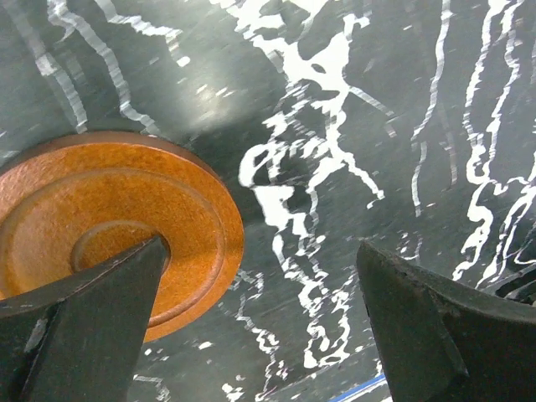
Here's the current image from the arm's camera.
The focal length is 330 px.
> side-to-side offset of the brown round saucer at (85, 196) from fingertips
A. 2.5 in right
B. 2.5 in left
B
